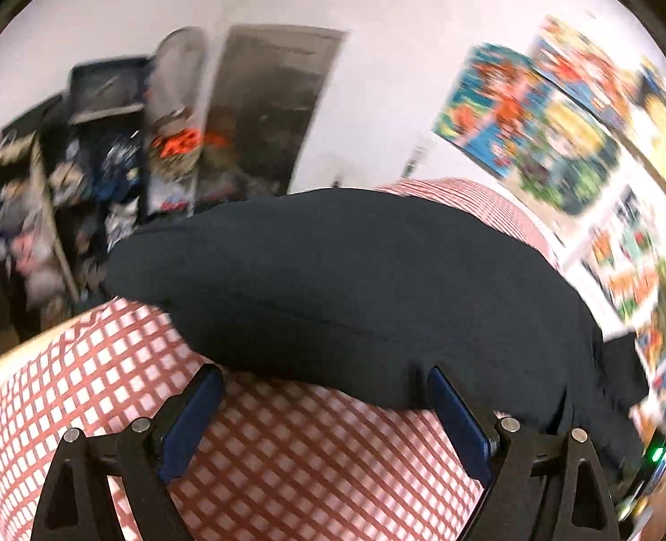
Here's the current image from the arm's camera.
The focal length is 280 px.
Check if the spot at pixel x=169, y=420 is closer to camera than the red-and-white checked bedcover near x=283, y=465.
Yes
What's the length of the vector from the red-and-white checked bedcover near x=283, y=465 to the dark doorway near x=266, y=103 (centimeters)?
135.2 cm
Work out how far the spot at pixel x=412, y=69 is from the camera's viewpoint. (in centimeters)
67.1 cm
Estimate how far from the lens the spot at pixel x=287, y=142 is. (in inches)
43.1 in
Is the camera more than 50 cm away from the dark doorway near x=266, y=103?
Yes
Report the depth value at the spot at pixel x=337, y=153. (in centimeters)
96.3 cm
